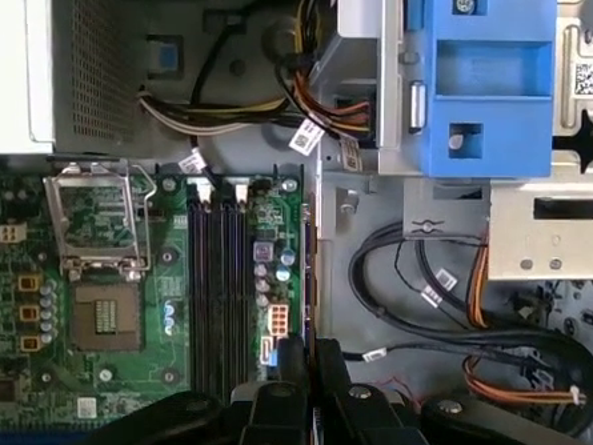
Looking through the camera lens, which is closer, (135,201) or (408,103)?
(408,103)

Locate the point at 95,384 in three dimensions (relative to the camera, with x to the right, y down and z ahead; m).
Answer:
(-0.125, 0.100, 0.322)

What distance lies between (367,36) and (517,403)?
0.750 ft

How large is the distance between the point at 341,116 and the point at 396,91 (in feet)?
0.41

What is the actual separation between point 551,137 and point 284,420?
0.12m

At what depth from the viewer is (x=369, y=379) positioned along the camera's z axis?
0.34 meters

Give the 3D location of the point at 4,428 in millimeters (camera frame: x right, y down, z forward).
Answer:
(-182, 129, 320)

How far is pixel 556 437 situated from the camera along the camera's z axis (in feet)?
0.32

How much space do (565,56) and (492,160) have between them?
46 millimetres

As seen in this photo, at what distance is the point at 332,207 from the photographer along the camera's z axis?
325 millimetres

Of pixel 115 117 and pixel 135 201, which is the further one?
pixel 135 201

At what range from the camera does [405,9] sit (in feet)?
0.55

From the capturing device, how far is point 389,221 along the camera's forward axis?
33.8cm

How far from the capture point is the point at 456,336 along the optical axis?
321 millimetres

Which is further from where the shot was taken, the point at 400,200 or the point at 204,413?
the point at 400,200

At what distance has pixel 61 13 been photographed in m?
0.17

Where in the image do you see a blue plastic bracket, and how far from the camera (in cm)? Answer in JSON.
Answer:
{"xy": [485, 59], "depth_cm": 16.9}

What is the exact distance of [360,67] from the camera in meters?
0.22
